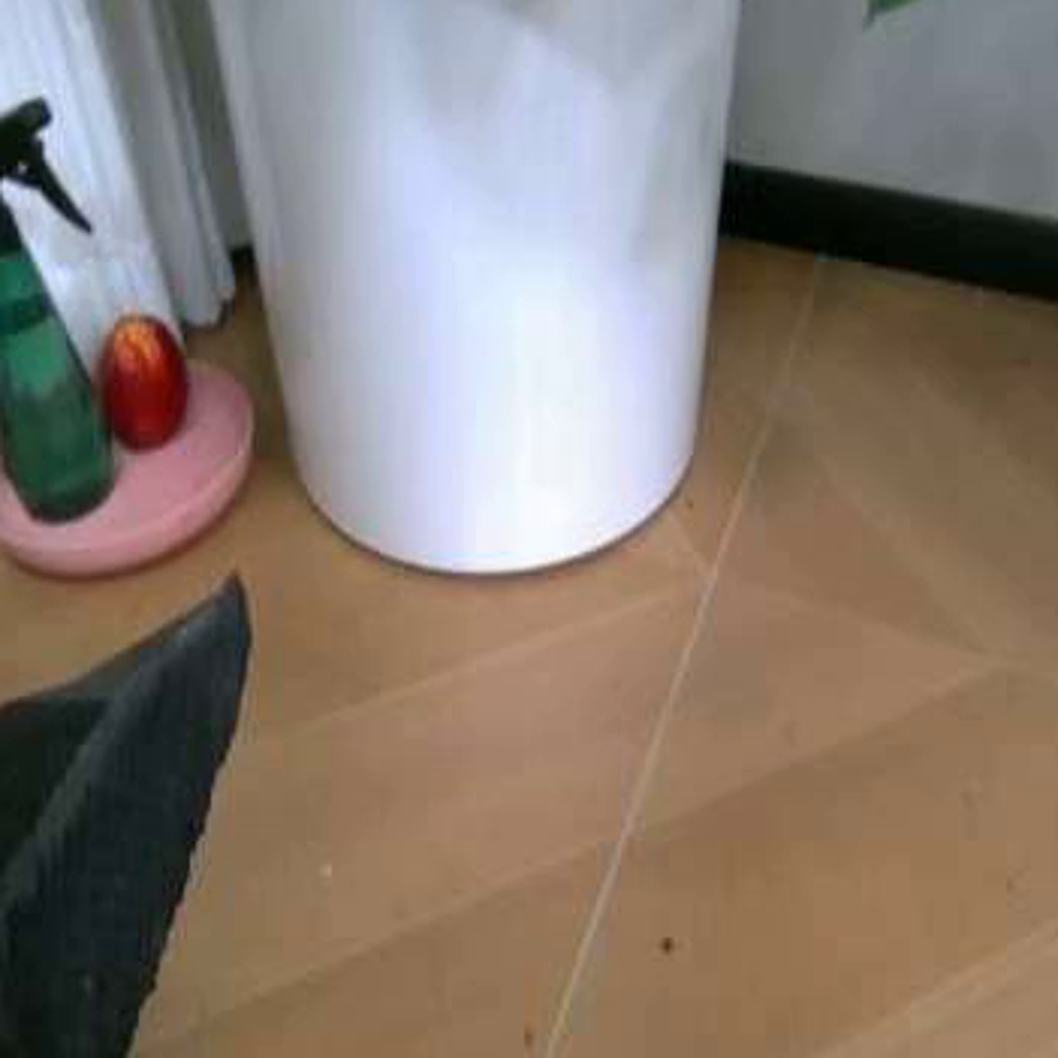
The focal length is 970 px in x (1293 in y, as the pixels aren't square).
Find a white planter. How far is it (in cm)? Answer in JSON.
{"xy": [483, 110], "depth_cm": 55.4}
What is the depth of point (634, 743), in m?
0.624
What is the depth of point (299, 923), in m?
0.546
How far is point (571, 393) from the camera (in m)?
0.659
